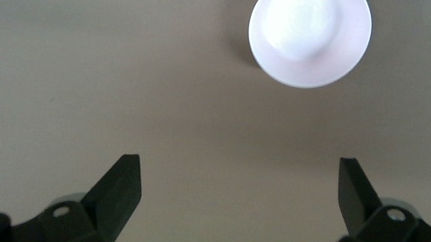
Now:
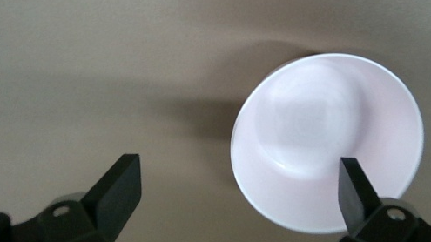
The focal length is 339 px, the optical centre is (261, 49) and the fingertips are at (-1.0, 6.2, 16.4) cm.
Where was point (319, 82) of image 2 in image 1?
out of view
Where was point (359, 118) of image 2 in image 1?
[334, 21]
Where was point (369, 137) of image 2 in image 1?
[339, 34]
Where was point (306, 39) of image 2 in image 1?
out of view
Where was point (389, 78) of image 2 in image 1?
out of view
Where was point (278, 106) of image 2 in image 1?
[280, 8]
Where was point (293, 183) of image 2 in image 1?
[288, 60]
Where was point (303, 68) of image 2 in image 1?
out of view
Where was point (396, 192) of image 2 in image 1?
[349, 68]
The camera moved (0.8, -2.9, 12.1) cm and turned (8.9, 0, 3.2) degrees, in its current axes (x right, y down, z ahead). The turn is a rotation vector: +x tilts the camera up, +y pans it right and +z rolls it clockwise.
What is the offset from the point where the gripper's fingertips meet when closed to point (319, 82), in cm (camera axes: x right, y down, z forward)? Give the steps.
In image 1: out of view, so can't triangulate
Depth ≈ 23.8 cm
Right of the camera = (x - centre x) * depth / focal length = (319 - 261) * 23.8 / 339 = 4.1 cm
Down from the camera = (y - centre y) * depth / focal length = (82 - 49) * 23.8 / 339 = 2.3 cm
From the fingertips = (right, down, depth) - fingertips = (4.1, 2.3, 23.8) - (-1.0, 6.2, 16.4) = (5.1, -3.9, 7.4) cm
Between the fingers? no
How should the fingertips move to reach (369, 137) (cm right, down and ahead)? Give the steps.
In image 1: (339, 34)
Lens distortion: small
Corrected for the turn = (339, 34) rotated by (-8.9, 0, -3.2) degrees = (340, 82)
Parallax in y = 82 - 137 = -55 px
Pixels from centre = 82 - 49 = 33 px
Depth = (focal length * move down - pixels from centre * move ahead) / parallax = (339 * (-2.9) - 33 * 12.1) / (-55) = (-983.1 - 399.3) / (-55) = -1382.4 / (-55) = 25.1 cm
Right of the camera = (x - centre x) * depth / focal length = (369 - 261) * 25.1 / 339 = 8.0 cm
Down from the camera = (y - centre y) * depth / focal length = (137 - 49) * 25.1 / 339 = 6.5 cm
From the fingertips = (right, down, depth) - fingertips = (8.0, 6.5, 25.1) - (-1.0, 6.2, 16.4) = (9.0, 0.3, 8.7) cm
Between the fingers? no
